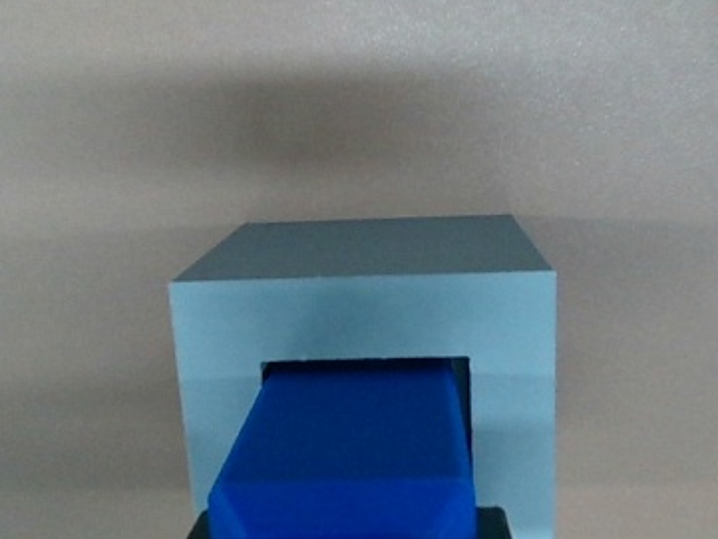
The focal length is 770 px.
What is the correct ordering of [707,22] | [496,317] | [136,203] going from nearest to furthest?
[496,317]
[707,22]
[136,203]

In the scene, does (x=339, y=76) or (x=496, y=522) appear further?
(x=339, y=76)

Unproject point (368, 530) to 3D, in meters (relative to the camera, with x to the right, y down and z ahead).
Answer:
(0.002, 0.044, 0.129)

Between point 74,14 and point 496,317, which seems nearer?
point 496,317

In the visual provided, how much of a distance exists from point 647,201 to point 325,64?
4.49 inches

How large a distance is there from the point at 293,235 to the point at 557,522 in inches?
5.59

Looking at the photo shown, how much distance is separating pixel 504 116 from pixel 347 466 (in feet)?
0.469

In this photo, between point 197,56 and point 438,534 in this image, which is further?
point 197,56

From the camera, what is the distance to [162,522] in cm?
28.4

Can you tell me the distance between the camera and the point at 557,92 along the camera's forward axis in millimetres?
242

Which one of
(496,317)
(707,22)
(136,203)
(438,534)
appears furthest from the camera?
(136,203)

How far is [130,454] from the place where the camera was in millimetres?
279

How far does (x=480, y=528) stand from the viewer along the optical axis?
5.21 inches

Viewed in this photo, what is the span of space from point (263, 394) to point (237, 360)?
15 millimetres

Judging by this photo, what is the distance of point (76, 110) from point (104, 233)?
0.041 metres

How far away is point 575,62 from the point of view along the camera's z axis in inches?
9.43

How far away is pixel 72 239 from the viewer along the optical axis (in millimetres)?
264

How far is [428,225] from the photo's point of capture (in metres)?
0.240

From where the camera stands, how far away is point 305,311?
0.593ft

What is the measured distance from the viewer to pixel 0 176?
26.1 cm

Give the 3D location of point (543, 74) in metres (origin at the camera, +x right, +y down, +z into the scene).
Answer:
(0.059, -0.062, 0.241)

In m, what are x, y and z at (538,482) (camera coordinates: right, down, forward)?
(0.044, 0.052, 0.186)

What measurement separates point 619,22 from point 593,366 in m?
0.114
